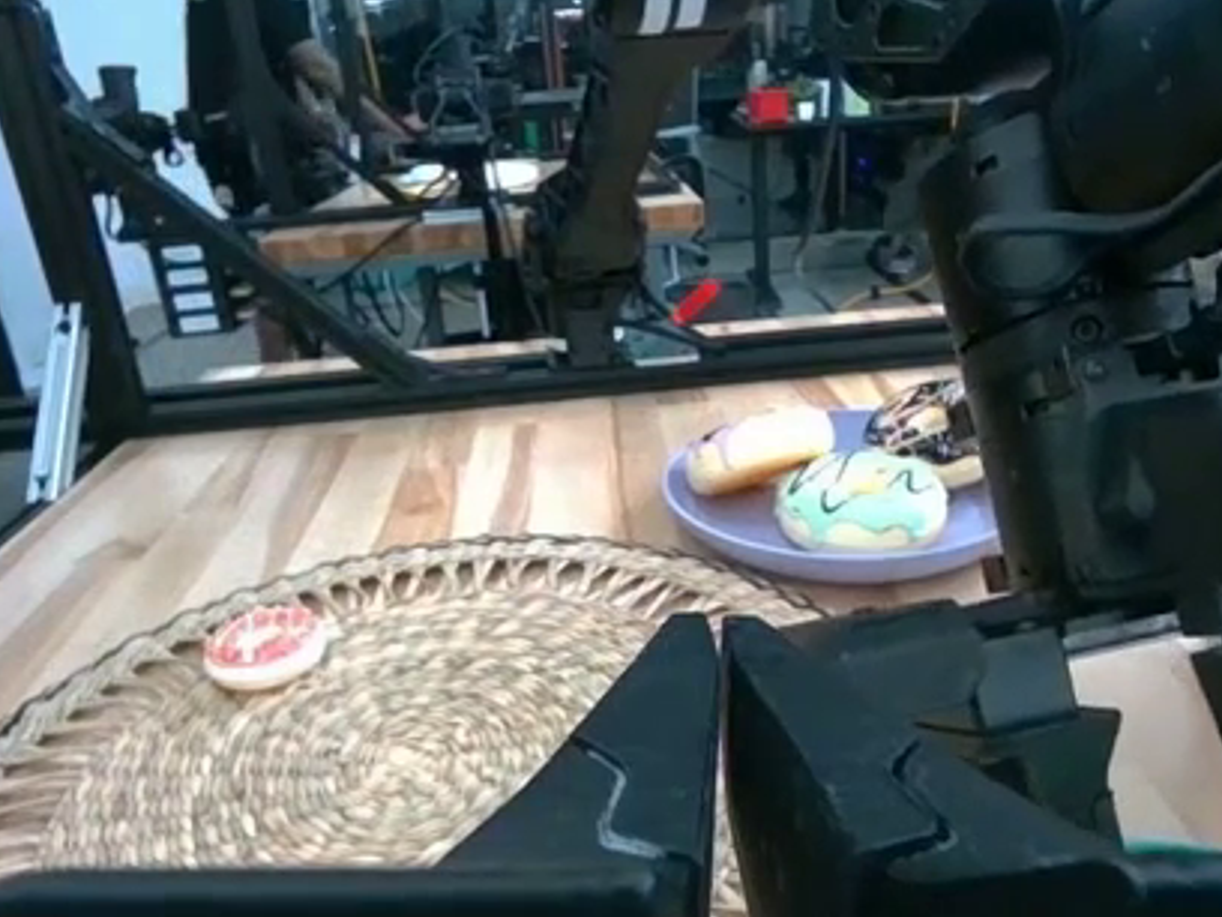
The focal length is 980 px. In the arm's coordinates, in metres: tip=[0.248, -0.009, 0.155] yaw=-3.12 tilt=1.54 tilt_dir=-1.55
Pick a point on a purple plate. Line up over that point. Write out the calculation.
Purple plate: at (735, 519)
Where the gripper would land: below the image
Error right in the image ≈ 0.020 m
Error up in the image ≈ 0.378 m
Image right, in the arm's axes = (cos(yaw), sin(yaw)) = (cos(-3.12), sin(-3.12)) = (-1.000, -0.022)
Image up, in the arm's axes = (-sin(yaw), cos(yaw)) = (0.022, -1.000)
Move = error right × image right + error up × image up = 0.020 × (-1.000, -0.022) + 0.378 × (0.022, -1.000) = (-0.012, -0.378) m
Target = tip + move = (0.248, -0.009) + (-0.012, -0.378) = (0.236, -0.387) m
Length of the move = √((-0.012)² + (-0.378)²) = 0.378 m
Lined up already (within 0.02 m)? 0.378 ≥ 0.02, so no
